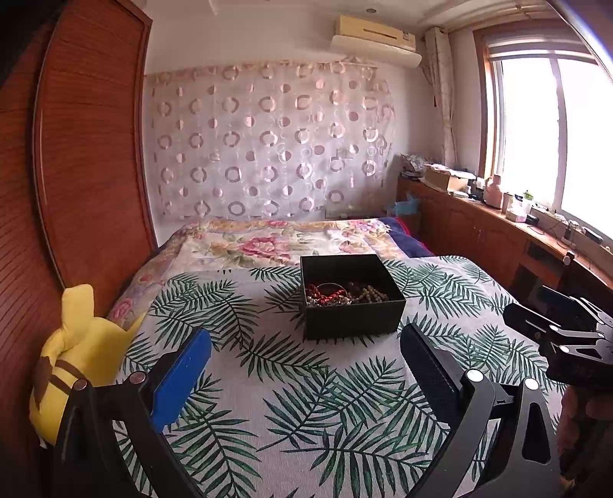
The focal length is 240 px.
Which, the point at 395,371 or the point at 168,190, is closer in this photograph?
the point at 395,371

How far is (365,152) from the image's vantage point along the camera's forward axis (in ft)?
6.502

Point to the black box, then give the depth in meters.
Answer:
(354,318), 0.277 meters

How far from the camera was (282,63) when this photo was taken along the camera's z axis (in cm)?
151.3

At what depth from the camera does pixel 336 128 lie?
1.860 meters

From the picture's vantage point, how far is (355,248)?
1203mm

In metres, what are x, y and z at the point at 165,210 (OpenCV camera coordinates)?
(-1.354, -0.487, 1.941)

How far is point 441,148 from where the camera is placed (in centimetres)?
176.2

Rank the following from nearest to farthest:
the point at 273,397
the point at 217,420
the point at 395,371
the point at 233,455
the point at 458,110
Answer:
the point at 233,455
the point at 217,420
the point at 273,397
the point at 395,371
the point at 458,110

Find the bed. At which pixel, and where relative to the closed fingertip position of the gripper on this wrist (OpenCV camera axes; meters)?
[307, 402], offset (0.001, 0.112, 0.082)

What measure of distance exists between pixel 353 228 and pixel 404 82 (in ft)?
5.652

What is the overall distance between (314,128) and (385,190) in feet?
2.987

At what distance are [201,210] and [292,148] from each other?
3.312 feet

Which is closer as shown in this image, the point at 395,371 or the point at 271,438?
the point at 271,438

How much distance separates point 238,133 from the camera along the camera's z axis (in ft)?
5.785

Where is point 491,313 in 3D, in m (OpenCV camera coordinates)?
(0.325, 0.093, 0.310)

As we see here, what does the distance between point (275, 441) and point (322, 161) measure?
212.4 cm

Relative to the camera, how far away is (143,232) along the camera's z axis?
1.052 metres

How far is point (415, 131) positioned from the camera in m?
1.940
